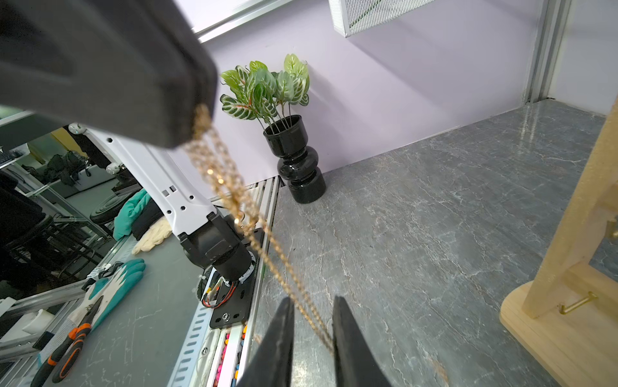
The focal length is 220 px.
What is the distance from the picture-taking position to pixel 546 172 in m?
0.370

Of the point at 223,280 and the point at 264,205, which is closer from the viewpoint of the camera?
the point at 223,280

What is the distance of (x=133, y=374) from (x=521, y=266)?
60.5 centimetres

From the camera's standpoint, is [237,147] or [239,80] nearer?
[239,80]

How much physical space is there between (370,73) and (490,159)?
1.025 feet

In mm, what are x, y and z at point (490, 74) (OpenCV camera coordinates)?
(446, -262, 535)

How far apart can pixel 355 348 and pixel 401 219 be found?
374mm

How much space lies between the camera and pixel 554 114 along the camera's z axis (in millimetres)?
467

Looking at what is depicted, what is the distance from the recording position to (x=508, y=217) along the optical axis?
0.337 m

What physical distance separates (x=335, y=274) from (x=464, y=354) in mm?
185

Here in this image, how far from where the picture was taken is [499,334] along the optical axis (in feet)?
0.793

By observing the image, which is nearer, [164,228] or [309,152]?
[309,152]

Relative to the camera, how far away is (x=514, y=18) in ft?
1.564

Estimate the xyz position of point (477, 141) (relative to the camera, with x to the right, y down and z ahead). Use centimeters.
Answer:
(37.7, -9.7, 48.8)

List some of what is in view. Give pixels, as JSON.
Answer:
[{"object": "necklace", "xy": [233, 201]}]

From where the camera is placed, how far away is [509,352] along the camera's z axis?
22.9cm

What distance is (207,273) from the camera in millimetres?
452

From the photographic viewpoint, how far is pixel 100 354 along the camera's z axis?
0.411 metres
